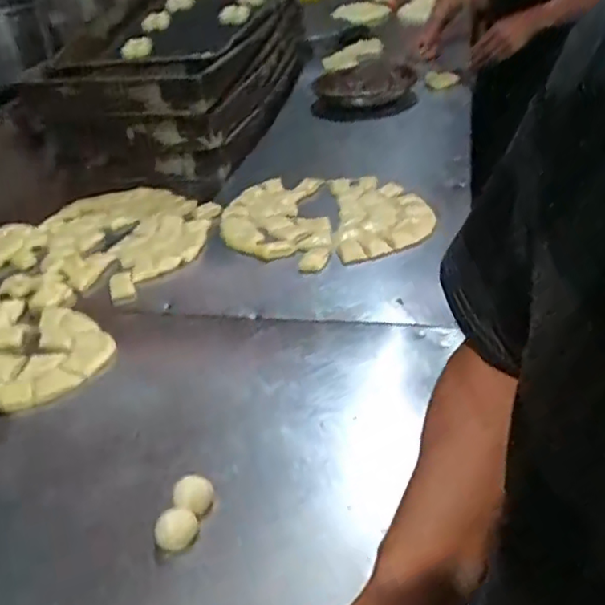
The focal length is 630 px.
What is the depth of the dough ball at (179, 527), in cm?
55.3
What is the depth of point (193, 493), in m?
0.56
